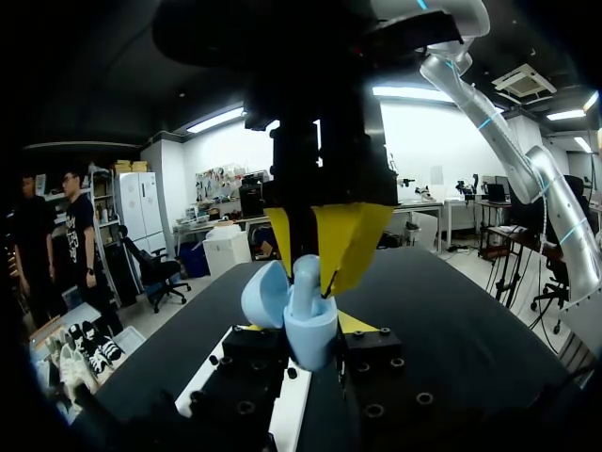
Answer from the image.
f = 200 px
Question: For my depth test, please say which of the pale blue earbud case seen at (309, 331) and the surface at (213, 137) is the farther object. Use a full sentence.
Answer: Depth comparison of the pale blue earbud case seen at (309, 331) and the surface at (213, 137): the farther is the surface at (213, 137).

Question: Measure how far the surface at (213, 137) and the pale blue earbud case seen at (309, 331) are from each other. Use a full sentence.
Answer: Between the surface at (213, 137) and the pale blue earbud case seen at (309, 331), the distance is 4.03 m.

Question: Work out how far the surface at (209, 131) is from the camera's viewpoint. Use a full sentence.
Answer: From where the picture was taken, the surface at (209, 131) is about 3.03 m away.

